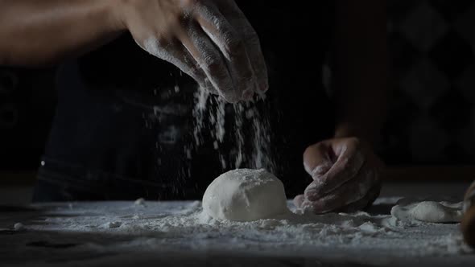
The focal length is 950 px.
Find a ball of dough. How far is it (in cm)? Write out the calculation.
Position in the image: (245, 195)
Edges: (203, 198), (284, 194)
Span in the image = sqrt((284 - 203)^2 + (198 - 194)^2) = 81 px
Physical span ≈ 10.3 cm
Distance = focal length * physical span / span in the image = 950 * 10.3 / 81 = 120.8 cm
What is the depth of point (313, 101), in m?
1.556
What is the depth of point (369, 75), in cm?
159.1
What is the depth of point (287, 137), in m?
1.514
